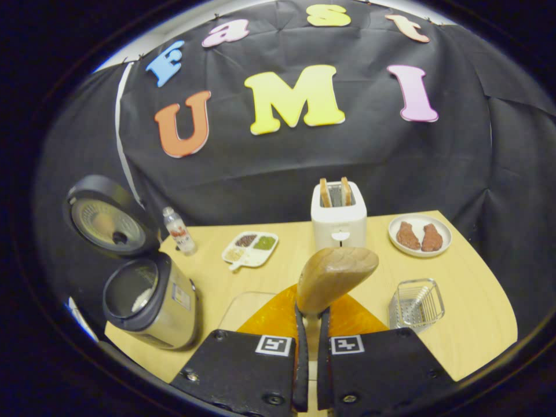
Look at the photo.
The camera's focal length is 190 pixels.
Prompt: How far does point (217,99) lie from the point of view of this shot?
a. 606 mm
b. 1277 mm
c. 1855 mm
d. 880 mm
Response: a

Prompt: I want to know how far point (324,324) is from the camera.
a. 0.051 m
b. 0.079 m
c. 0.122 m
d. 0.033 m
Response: b

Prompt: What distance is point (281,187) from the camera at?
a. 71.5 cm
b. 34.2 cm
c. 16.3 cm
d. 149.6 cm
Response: a

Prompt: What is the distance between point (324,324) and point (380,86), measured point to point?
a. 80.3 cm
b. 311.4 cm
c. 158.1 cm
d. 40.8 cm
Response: a

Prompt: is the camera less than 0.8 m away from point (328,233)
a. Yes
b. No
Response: a

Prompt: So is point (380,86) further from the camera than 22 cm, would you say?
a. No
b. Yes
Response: b

